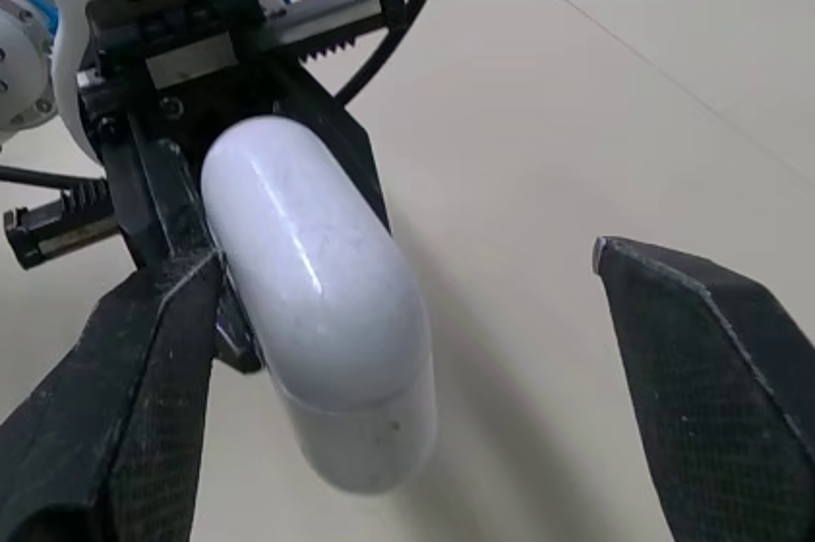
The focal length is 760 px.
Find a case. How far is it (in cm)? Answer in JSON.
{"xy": [308, 304], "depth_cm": 8.9}
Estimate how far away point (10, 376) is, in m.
0.353
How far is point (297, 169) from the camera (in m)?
0.104
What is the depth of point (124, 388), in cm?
6.7
